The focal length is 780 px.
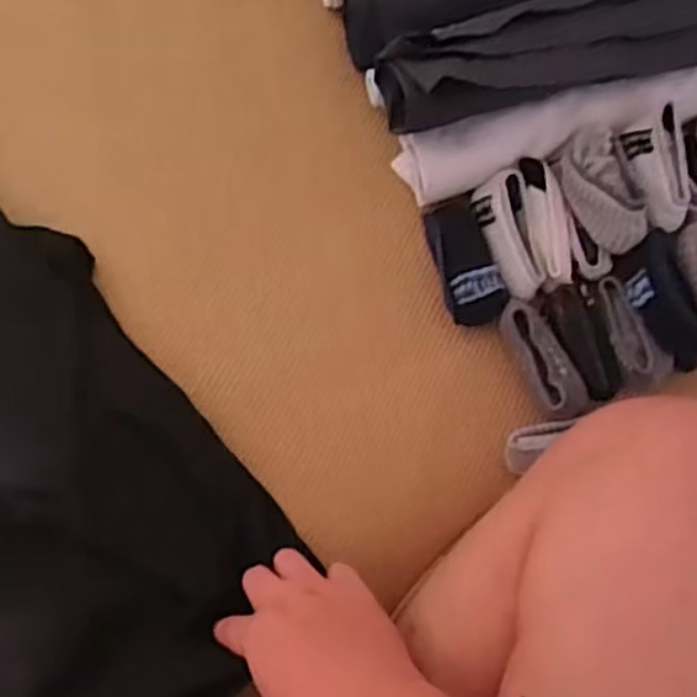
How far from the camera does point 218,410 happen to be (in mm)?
561

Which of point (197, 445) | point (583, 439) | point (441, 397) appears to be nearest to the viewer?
point (583, 439)

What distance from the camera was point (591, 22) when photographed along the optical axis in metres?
0.574

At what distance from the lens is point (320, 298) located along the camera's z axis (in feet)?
1.945

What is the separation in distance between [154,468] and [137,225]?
20.0 centimetres

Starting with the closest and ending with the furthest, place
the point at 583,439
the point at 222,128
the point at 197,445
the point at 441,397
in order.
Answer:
1. the point at 583,439
2. the point at 197,445
3. the point at 441,397
4. the point at 222,128

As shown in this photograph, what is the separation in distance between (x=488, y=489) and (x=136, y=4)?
1.554 ft

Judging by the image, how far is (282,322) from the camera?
585 millimetres

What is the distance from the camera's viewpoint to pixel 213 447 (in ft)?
1.741

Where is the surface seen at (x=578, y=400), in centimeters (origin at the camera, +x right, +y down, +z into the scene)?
(15.6, 3.8, 54.2)

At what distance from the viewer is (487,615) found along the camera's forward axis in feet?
1.454

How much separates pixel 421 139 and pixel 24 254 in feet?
0.955

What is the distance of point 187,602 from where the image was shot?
0.491m

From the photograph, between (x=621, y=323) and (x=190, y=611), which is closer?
(x=190, y=611)

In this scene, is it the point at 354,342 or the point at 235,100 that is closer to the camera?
the point at 354,342

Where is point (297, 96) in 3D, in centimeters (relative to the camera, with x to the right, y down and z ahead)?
(-4.1, -19.2, 64.2)

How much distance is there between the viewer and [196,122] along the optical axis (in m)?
0.640

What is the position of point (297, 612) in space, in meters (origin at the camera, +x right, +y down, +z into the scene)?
(-0.030, 0.154, 0.436)

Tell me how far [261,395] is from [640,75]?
0.349m

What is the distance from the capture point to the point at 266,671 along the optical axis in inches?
16.54

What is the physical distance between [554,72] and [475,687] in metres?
0.411

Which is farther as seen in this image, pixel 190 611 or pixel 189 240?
pixel 189 240

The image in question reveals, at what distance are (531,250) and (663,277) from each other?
3.54 inches
